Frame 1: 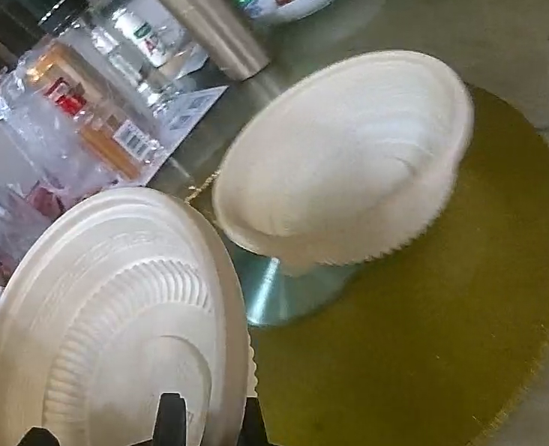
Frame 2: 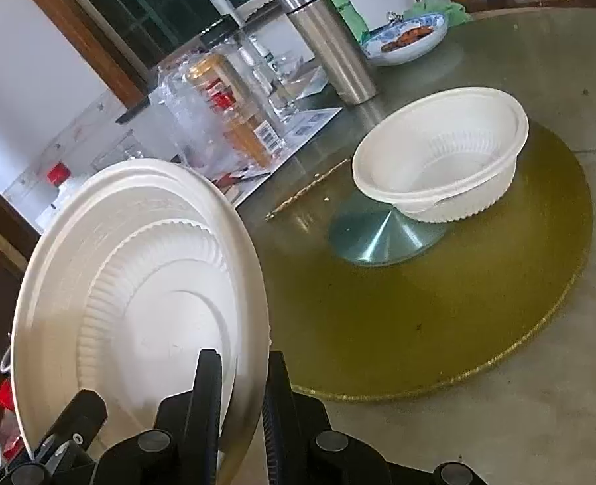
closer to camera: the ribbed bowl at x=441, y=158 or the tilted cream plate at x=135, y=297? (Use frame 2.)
The tilted cream plate.
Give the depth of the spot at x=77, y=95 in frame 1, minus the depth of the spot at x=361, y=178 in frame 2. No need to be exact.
13 cm.
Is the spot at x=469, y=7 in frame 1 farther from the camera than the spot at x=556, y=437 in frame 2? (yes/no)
Yes.
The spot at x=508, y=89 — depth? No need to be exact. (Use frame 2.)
About 40 cm.
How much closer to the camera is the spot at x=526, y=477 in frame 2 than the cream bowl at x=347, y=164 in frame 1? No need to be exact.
12 cm.
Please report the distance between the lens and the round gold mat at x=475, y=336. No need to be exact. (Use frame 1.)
About 18 cm.
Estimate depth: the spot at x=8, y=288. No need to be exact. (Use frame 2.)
About 128 cm.
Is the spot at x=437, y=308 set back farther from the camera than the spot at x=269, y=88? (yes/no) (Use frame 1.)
No.
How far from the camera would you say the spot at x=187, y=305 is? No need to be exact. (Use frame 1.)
About 17 cm.
